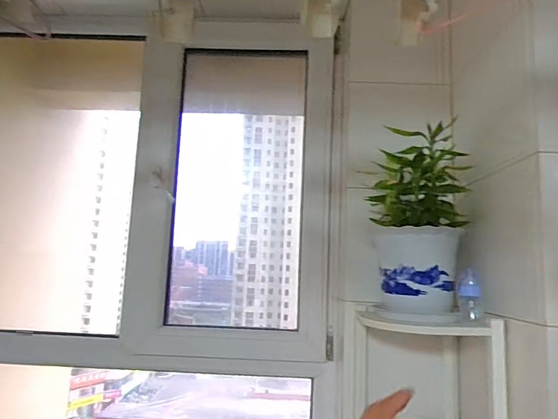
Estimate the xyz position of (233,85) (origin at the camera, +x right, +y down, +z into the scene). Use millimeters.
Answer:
(-161, -434, 1490)

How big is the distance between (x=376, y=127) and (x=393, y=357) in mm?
619

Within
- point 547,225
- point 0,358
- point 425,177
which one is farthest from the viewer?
point 0,358

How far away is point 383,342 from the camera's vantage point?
1079mm

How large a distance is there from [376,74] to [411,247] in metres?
0.527

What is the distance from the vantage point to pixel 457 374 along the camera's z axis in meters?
1.047

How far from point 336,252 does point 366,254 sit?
0.112m

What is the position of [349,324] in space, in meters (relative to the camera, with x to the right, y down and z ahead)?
(0.183, 0.298, 1.099)

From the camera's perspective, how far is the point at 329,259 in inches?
48.88

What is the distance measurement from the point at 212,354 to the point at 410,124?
3.155ft

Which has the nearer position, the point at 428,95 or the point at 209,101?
the point at 428,95

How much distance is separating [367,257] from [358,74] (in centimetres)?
51.0

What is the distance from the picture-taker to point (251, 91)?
1.576m

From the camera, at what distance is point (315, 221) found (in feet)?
4.097

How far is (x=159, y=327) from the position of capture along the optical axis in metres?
1.279

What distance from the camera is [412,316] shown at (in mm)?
981

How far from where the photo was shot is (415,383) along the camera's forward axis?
106.5cm

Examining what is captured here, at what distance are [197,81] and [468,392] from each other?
119.2 centimetres

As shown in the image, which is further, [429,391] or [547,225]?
[429,391]

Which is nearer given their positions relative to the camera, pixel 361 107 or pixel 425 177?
pixel 425 177

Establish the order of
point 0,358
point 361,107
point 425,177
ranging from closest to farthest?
point 425,177 < point 361,107 < point 0,358

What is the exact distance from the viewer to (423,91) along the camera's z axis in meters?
1.197

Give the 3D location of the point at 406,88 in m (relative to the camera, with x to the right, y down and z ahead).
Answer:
(0.360, -0.343, 1.199)
